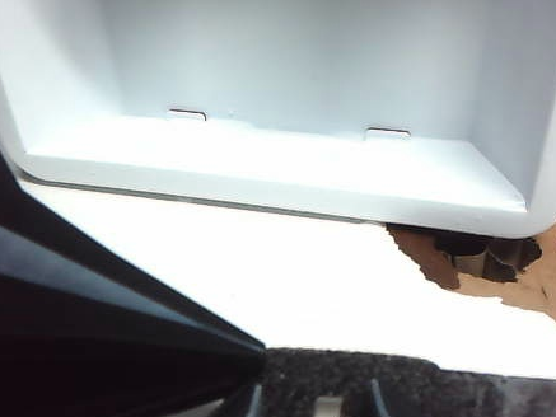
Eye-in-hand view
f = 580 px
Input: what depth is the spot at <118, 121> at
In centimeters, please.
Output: 29.6
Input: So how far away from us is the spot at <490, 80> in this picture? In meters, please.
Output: 0.220
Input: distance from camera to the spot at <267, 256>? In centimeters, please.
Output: 22.3
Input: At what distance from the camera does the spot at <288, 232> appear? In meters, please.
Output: 0.236
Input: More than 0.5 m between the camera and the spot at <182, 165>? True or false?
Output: False.
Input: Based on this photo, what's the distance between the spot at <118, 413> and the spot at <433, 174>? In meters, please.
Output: 0.172
